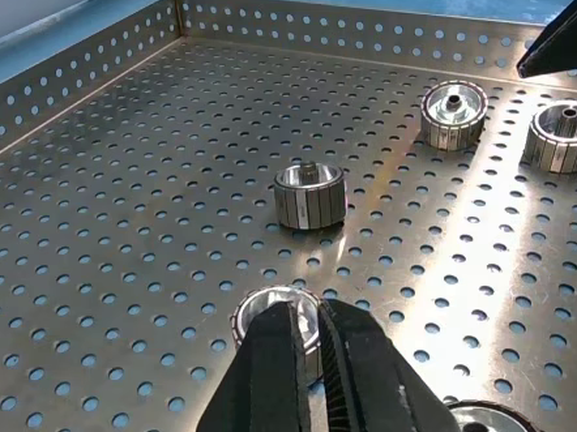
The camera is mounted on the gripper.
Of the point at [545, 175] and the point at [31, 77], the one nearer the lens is the point at [545, 175].
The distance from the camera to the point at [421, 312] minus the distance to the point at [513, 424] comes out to 2.2 inches.
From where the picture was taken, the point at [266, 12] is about 16.8 inches away.
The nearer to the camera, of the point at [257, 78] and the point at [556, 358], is the point at [556, 358].
